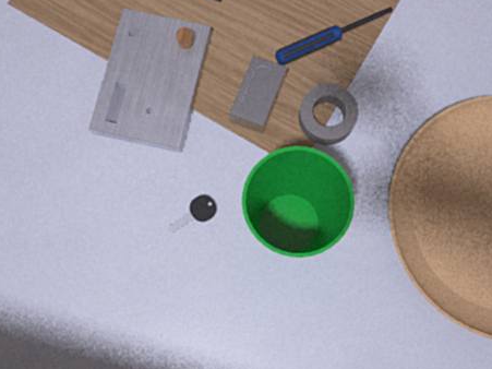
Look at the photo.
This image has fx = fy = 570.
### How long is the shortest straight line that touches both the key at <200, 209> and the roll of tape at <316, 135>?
around 11 cm

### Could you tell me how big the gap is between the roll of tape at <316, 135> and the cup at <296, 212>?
around 5 cm

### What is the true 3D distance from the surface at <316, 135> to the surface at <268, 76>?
around 7 cm

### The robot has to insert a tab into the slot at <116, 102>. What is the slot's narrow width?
around 1 cm

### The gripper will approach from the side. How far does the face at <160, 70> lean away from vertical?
around 90°

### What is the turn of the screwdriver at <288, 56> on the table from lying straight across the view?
around 25°

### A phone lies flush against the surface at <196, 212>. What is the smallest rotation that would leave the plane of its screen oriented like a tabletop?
around 1°

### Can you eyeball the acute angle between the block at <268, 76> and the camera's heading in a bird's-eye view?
around 24°

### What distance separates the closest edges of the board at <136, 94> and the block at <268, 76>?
around 4 cm

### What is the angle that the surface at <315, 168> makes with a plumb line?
around 7°

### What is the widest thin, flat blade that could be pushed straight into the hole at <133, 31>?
around 1 cm

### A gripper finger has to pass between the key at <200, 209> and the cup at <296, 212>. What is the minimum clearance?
around 4 cm

